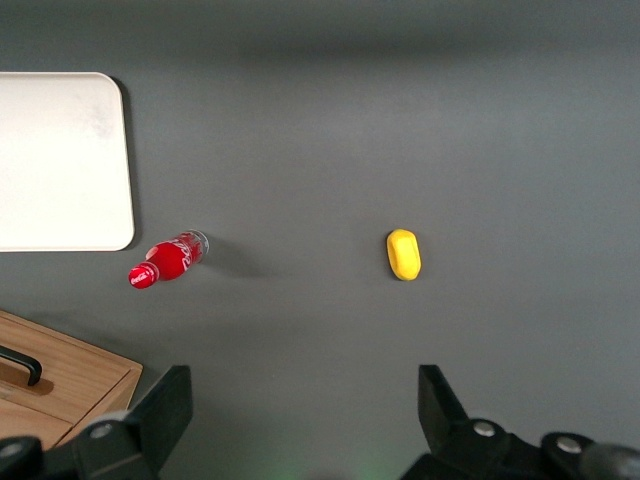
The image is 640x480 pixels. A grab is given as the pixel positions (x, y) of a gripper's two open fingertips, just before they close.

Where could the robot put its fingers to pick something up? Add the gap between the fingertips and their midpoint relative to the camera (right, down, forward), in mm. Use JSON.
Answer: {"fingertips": [[144, 250], [168, 284]], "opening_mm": 50, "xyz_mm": [-205, 33, 467]}

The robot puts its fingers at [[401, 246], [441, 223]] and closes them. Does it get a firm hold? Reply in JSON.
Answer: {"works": false, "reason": "finger_hits_object"}

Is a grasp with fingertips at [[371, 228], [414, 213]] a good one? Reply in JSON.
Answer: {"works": false, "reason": "misses"}

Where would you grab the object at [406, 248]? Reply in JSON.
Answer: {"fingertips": [[382, 258], [421, 248]]}

